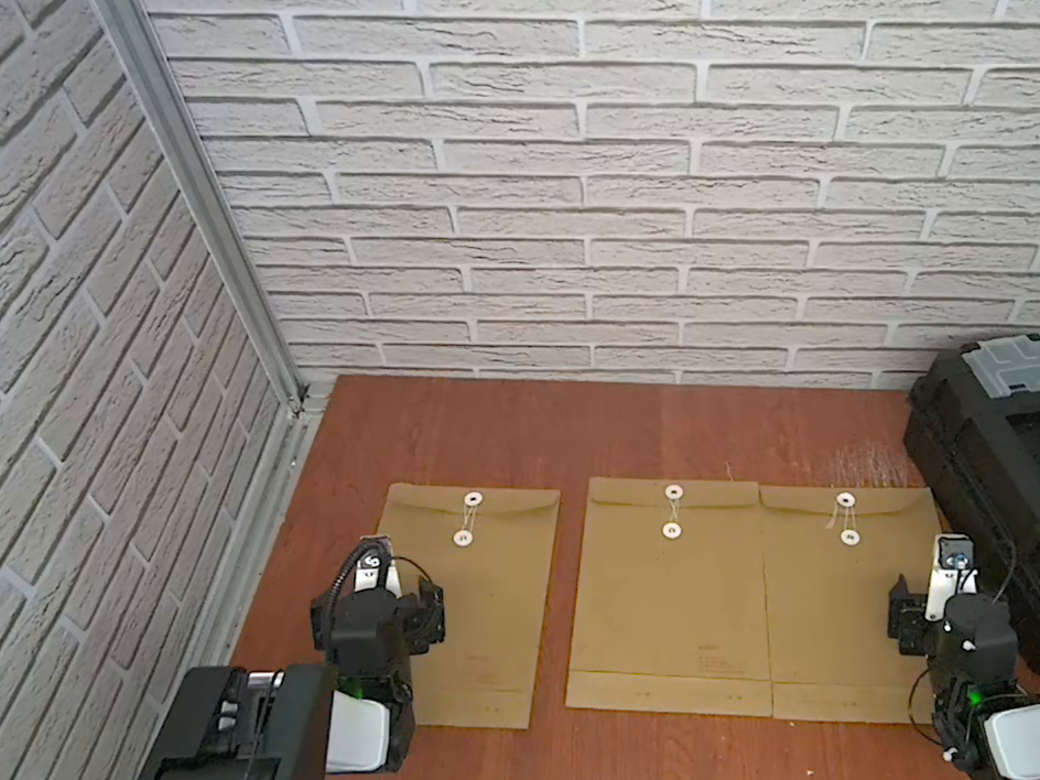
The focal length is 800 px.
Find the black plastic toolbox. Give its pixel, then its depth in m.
(1024, 459), 0.939 m
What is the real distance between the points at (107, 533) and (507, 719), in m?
0.467
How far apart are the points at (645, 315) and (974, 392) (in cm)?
46.1
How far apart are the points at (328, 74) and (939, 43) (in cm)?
67.8
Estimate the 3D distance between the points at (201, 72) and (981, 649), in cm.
102.5
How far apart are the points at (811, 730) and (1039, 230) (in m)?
0.715
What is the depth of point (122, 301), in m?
0.854
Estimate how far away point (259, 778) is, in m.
0.467
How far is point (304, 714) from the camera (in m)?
0.501
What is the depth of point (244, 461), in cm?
113.3
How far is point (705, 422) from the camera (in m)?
1.210
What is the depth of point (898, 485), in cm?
113.4
